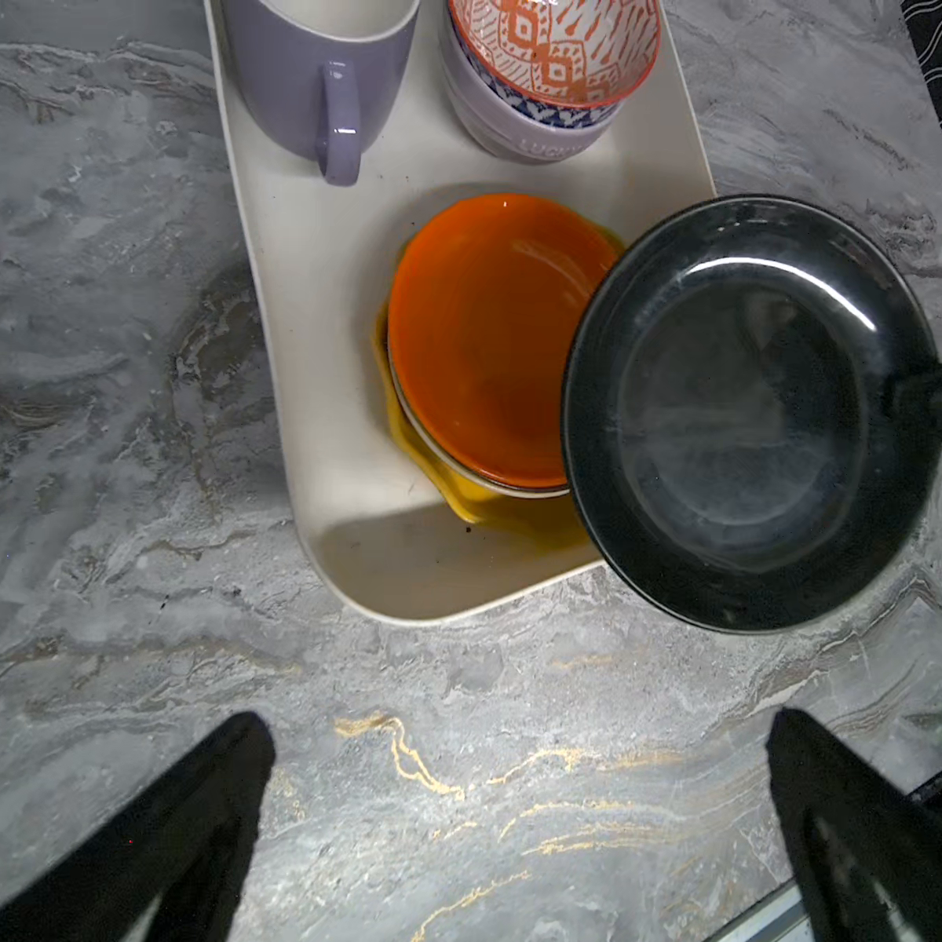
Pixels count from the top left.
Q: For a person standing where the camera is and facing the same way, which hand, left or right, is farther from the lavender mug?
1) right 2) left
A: 1) right
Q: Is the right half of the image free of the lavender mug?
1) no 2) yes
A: 2) yes
